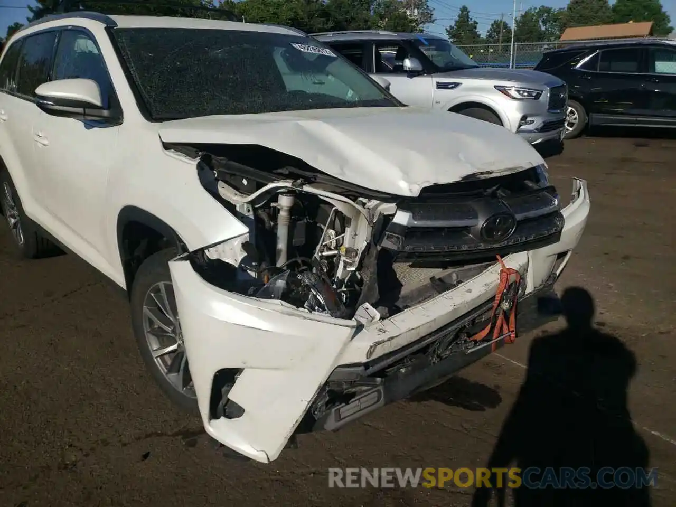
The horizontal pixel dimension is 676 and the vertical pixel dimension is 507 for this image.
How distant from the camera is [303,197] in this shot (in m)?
2.73

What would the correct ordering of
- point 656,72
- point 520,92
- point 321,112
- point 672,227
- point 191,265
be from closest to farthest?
1. point 191,265
2. point 321,112
3. point 672,227
4. point 520,92
5. point 656,72

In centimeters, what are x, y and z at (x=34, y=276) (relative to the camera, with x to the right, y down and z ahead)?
(-246, 19, 484)

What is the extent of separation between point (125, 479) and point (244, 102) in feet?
6.84

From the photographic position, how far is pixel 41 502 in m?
2.48

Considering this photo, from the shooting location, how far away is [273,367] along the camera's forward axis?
2.16 meters

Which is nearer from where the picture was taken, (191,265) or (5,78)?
(191,265)

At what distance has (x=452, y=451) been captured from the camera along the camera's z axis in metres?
2.78

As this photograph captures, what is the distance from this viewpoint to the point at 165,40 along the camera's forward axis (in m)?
3.54

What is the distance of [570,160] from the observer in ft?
32.1

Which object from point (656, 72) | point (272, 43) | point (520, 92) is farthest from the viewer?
point (656, 72)

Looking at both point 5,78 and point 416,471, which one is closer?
point 416,471

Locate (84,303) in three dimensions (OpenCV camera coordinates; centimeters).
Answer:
(-184, 36, 433)

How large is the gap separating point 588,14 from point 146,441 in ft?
288

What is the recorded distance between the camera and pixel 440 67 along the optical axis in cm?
948

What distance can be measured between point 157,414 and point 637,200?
612cm

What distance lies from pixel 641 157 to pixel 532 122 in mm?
2323

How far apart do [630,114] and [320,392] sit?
11.1 meters

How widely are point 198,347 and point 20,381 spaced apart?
5.62ft

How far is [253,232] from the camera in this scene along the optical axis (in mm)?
2520

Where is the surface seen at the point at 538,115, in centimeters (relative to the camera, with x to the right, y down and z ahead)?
(298, -205, 887)

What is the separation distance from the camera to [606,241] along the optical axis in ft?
18.4

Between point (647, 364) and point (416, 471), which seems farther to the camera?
point (647, 364)
